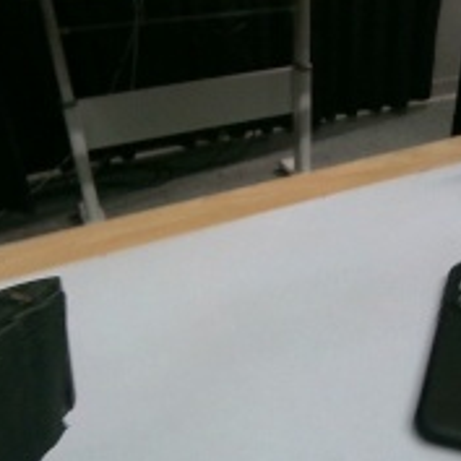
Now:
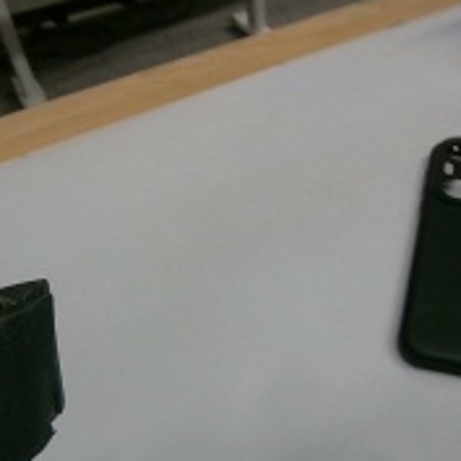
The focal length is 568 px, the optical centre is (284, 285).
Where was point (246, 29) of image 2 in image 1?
[291, 171]
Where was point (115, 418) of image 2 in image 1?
out of view
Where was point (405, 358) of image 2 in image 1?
[419, 435]
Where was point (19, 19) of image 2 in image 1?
[94, 154]
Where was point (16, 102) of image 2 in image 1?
[80, 222]
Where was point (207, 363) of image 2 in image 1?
[246, 429]
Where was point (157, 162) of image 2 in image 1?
[214, 267]
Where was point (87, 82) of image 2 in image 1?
[145, 209]
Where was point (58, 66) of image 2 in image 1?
[121, 195]
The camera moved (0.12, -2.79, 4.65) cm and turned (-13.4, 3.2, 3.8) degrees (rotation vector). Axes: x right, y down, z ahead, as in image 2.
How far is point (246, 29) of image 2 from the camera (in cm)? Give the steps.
Match in image 1: (291, 171)
Lens distortion: small
Corrected for the turn = (291, 171) rotated by (13.4, -3.2, -3.8) degrees = (246, 24)
Disparity in y = 24 − 29 = -5 px, too small to triangulate
Depth ≈ 189.6 cm
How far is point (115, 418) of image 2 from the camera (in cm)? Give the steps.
Match in image 1: out of view, so can't triangulate
Depth ≈ 23.2 cm
